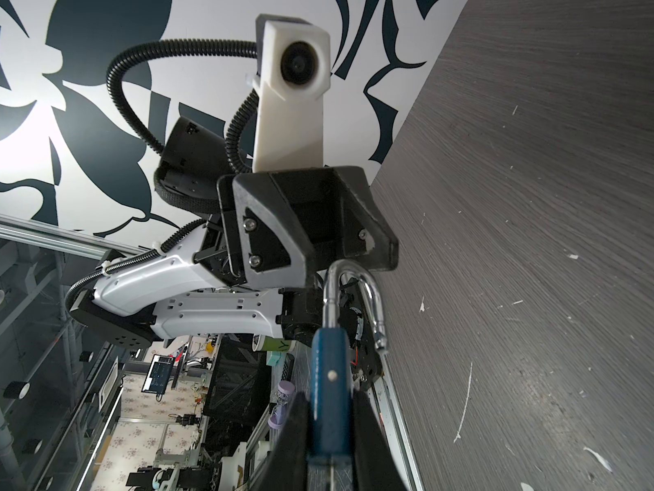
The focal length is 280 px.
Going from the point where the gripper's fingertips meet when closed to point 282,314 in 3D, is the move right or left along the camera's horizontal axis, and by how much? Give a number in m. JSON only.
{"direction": "left", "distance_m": 0.070}

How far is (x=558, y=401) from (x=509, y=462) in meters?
0.07

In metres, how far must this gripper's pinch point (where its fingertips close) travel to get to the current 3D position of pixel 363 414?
0.02

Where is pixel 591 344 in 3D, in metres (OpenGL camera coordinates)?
(0.195, -0.068, -0.199)

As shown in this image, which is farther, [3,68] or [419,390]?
[3,68]

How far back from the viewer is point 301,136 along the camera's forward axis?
0.573 feet

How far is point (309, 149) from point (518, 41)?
1.103 feet

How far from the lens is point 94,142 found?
0.56 metres

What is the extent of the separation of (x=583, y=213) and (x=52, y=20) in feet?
2.50

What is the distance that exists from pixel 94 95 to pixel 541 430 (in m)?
0.78

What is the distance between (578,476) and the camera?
0.19 meters

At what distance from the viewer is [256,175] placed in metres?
0.16

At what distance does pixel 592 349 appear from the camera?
197 millimetres

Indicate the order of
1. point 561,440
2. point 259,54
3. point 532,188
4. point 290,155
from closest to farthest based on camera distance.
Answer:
point 259,54 < point 290,155 < point 561,440 < point 532,188

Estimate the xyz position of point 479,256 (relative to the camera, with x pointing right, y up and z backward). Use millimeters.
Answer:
(172, -12, -308)

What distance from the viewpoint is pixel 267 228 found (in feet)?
0.54

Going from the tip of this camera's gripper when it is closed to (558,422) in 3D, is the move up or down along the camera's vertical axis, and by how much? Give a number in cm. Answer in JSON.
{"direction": "down", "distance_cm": 7.4}

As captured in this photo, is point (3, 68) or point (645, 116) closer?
point (645, 116)

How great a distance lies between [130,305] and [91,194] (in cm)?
39.5

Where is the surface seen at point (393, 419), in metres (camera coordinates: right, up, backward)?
(0.089, -0.219, -0.366)

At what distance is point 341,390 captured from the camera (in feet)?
0.27

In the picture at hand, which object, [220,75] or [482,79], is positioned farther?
[220,75]

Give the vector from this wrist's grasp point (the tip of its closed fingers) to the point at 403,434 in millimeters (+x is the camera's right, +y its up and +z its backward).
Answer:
(96, -171, -247)

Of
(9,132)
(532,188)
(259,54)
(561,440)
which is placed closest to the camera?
(259,54)

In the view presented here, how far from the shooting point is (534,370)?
230 mm

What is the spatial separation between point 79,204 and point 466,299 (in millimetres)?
803

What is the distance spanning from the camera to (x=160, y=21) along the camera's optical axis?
47.1 centimetres
